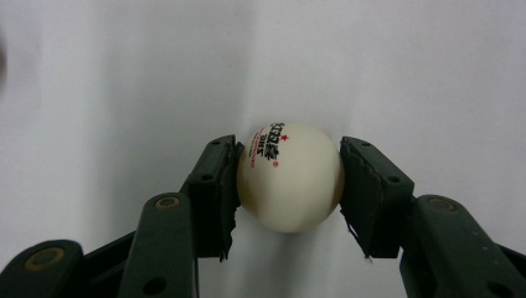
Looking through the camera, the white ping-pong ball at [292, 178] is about 7.1 cm away.
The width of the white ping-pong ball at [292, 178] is 3.2 cm.
